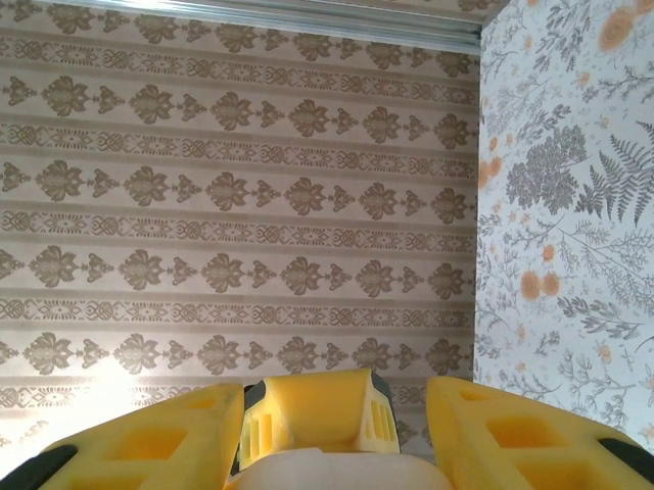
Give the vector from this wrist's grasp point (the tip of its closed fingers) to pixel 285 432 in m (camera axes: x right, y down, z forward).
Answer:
(-0.014, 0.019, 0.023)

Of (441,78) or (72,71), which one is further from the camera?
(441,78)

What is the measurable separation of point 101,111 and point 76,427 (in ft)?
1.731

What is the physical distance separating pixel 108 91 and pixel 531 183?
686mm

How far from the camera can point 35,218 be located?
0.651 meters

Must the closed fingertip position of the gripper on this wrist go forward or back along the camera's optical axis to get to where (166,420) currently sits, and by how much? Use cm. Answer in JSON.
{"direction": "back", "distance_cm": 2.2}

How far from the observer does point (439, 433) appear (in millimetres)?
81

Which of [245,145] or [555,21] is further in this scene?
[245,145]

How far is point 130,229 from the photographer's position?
0.670 meters

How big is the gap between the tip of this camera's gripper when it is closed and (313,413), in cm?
3.0

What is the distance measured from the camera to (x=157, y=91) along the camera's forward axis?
0.682 metres

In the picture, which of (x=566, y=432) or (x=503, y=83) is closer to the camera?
(x=566, y=432)

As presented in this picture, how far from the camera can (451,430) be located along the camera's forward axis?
0.072 meters

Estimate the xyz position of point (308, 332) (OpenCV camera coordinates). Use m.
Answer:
(-0.039, 0.155, 0.708)

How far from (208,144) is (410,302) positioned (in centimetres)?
45.8

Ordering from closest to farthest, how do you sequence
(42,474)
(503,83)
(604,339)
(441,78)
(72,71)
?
(42,474)
(604,339)
(503,83)
(72,71)
(441,78)

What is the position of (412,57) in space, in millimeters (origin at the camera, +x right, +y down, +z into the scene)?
(156, -354, 750)

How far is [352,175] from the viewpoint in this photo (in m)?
0.727

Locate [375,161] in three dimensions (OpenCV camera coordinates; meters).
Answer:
(0.084, -0.152, 0.735)

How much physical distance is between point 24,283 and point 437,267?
710mm

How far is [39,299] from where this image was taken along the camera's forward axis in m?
0.649

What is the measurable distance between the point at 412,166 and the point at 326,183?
0.165 m

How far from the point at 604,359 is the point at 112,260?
70.3 centimetres

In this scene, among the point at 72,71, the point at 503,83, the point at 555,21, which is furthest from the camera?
the point at 72,71

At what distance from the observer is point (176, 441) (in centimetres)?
7.1

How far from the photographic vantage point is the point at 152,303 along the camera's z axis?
0.672m

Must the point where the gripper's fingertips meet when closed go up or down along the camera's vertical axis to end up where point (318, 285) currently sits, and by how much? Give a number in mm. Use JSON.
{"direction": "down", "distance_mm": 37}
